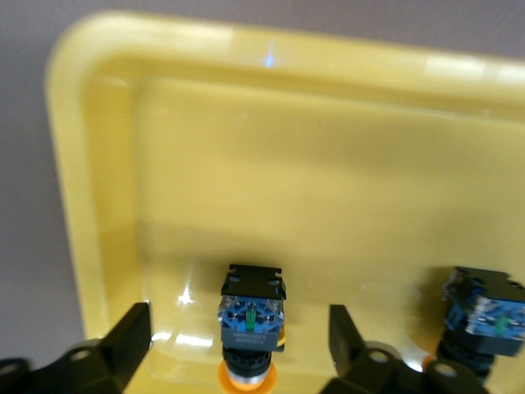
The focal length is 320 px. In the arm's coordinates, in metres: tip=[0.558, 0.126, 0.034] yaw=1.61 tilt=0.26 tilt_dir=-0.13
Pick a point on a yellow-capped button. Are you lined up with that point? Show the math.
Yellow-capped button: pixel (253, 320)
Where the gripper would land: (245, 297)
Error right in the picture ≈ 0.003 m
Error up in the picture ≈ -0.013 m
Picture right, in the arm's axes = (cos(yaw), sin(yaw)) = (cos(1.61), sin(1.61)) = (-0.039, 0.999)
Picture up, in the arm's axes = (-sin(yaw), cos(yaw)) = (-0.999, -0.039)
Move = error right · picture right + error up · picture up = 0.003 · (-0.039, 0.999) + (-0.013) · (-0.999, -0.039) = (0.013, 0.004) m
New position = tip + move = (0.558, 0.126) + (0.013, 0.004) = (0.571, 0.130) m
Length of the move = √(0.013² + 0.004²) = 0.014 m
Lined up (within 0.02 m)? 0.014 < 0.02, so yes
